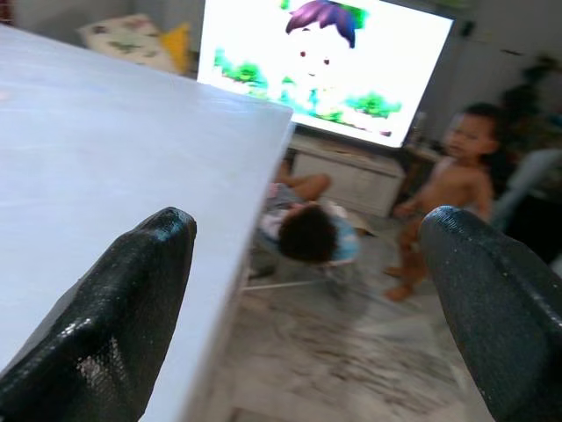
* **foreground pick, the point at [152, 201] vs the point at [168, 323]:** The point at [168, 323].
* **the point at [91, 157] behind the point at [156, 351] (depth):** 32 cm.
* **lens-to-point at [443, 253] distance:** 9 cm.
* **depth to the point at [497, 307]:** 7 cm.
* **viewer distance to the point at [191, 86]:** 89 cm.
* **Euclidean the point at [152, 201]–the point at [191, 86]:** 62 cm.
